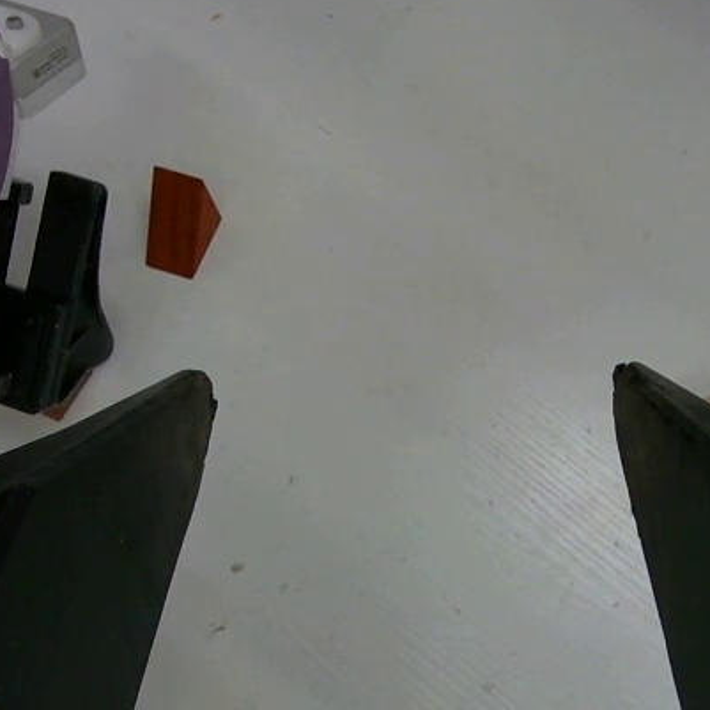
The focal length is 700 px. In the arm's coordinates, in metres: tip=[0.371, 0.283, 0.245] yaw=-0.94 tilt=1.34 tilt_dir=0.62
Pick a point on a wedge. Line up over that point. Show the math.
Wedge: pixel (185, 222)
Spot straight below the gripper: (409, 527)
Gap right in the picture ≈ -0.122 m
Gap up in the picture ≈ 0.152 m
Picture right, in the arm's axes = (cos(yaw), sin(yaw)) = (cos(-0.94), sin(-0.94)) = (0.590, -0.808)
Picture up, in the arm's axes = (-sin(yaw), cos(yaw)) = (0.808, 0.590)
Move = gap right × picture right + gap up × picture up = -0.122 × (0.590, -0.808) + 0.152 × (0.808, 0.590) = (0.051, 0.188) m
Goal = tip + move = (0.371, 0.283) + (0.051, 0.188) = (0.422, 0.471) m
Length of the move = √(0.051² + 0.188²) = 0.195 m
Already lined up (within 0.02 m)? 0.195 ≥ 0.02, so no
